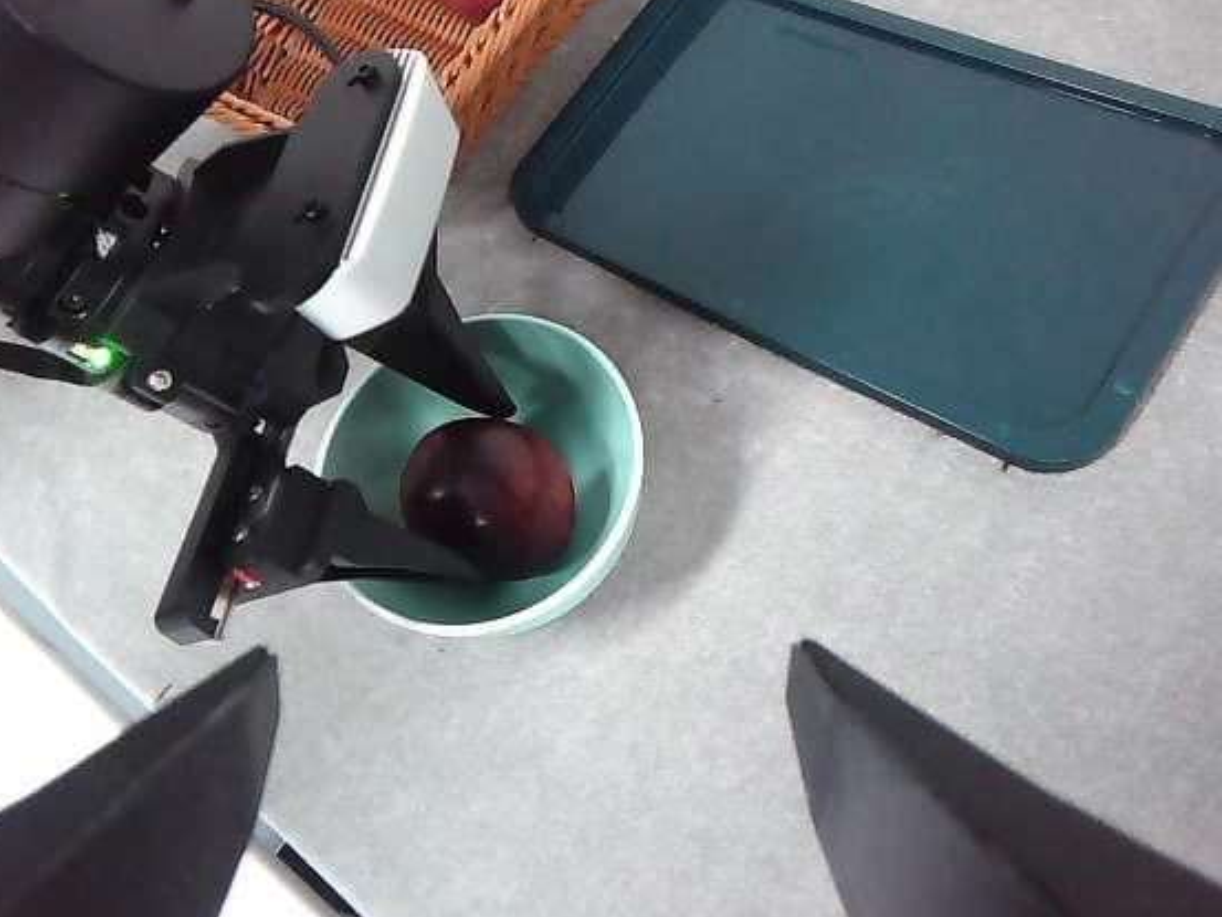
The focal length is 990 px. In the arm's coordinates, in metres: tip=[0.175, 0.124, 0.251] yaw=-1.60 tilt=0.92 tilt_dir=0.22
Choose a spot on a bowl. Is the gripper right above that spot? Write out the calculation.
Bowl: at (615, 407)
Going straight down, the gripper lands at: (753, 875)
Offset right in the image ≈ -0.028 m
Offset up in the image ≈ 0.147 m
Image right, in the arm's axes = (cos(yaw), sin(yaw)) = (cos(-1.60), sin(-1.60)) = (-0.029, -1.000)
Image up, in the arm's axes = (-sin(yaw), cos(yaw)) = (1.000, -0.029)
Move = offset right × image right + offset up × image up = -0.028 × (-0.029, -1.000) + 0.147 × (1.000, -0.029) = (0.148, 0.024) m
Goal = tip + move = (0.175, 0.124) + (0.148, 0.024) = (0.323, 0.148) m
Distance to move = √(0.148² + 0.024²) = 0.150 m
Lined up (within 0.02 m)? 0.150 ≥ 0.02, so no
